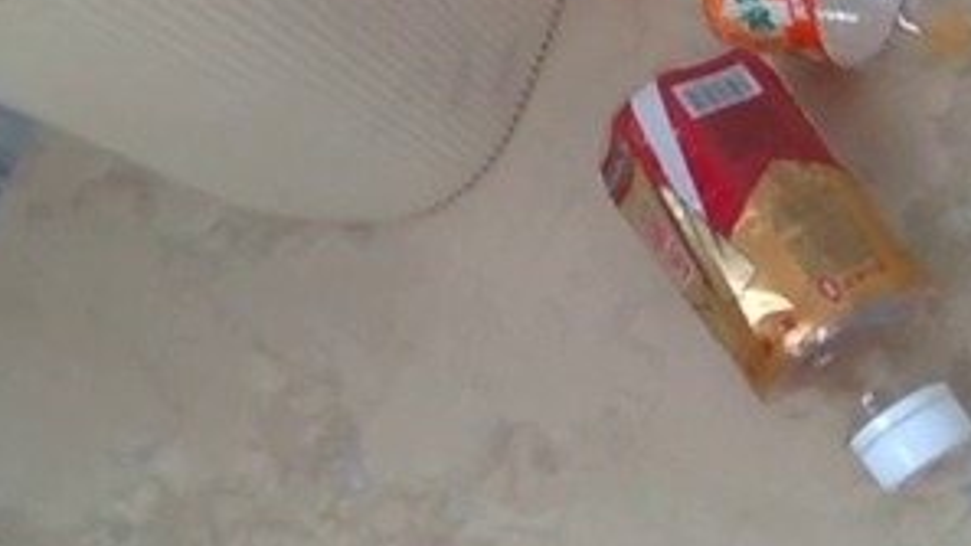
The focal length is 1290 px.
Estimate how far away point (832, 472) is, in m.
0.373
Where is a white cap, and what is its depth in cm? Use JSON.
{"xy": [930, 426], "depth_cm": 33.5}
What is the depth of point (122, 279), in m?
0.614
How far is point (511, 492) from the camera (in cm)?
43.5
